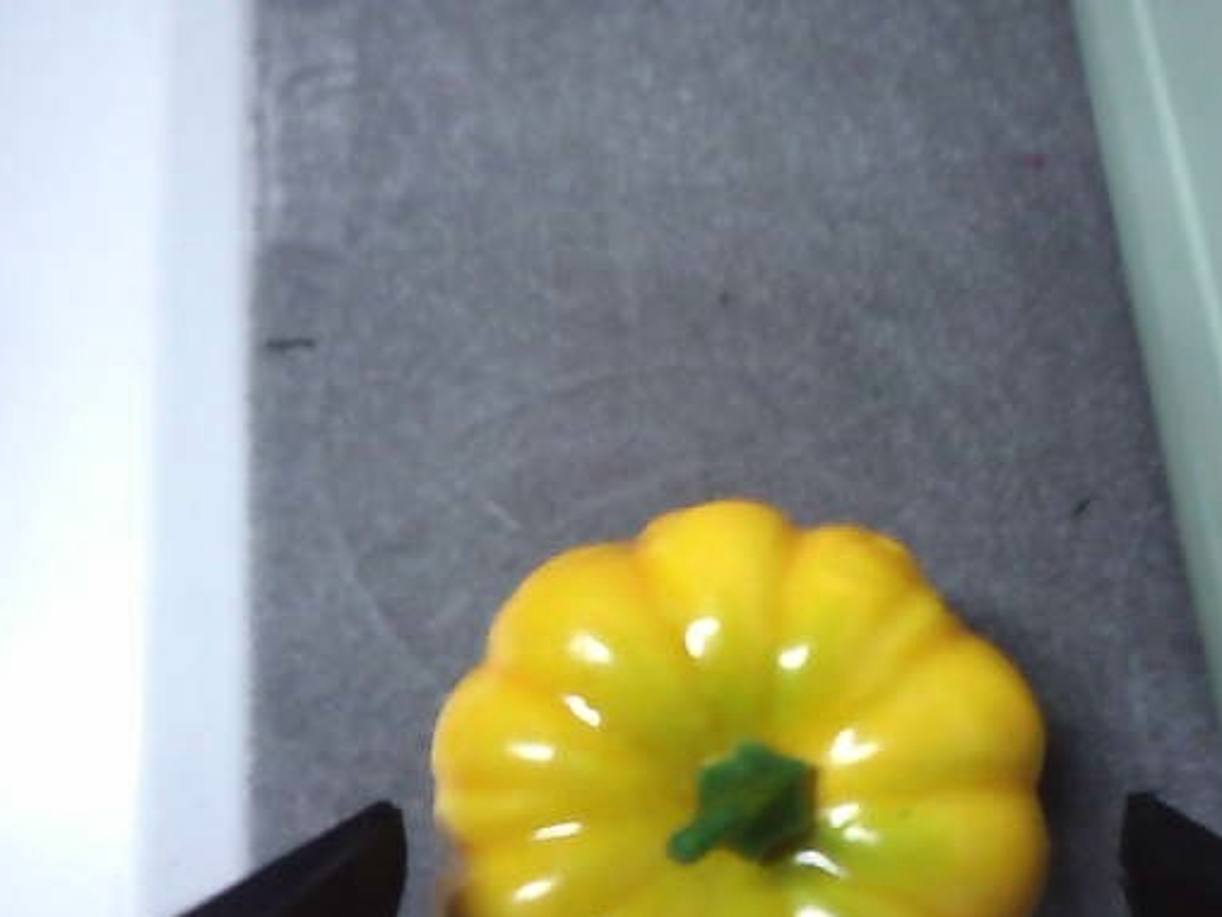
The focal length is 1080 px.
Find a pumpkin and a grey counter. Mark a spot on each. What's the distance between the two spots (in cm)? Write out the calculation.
Pumpkin: pixel (744, 821), depth ≈ 11.8 cm
Grey counter: pixel (698, 290), depth ≈ 19.9 cm
Gap across the image ≈ 8.0 cm
Depth gap = 19.9 − 11.8 = 8.1 cm
Total distance = √(gap across the image² + depth gap²) = √(8.0² + 8.1²) = 11.4 cm
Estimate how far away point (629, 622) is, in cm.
12.6
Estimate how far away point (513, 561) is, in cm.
18.7
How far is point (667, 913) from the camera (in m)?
0.119
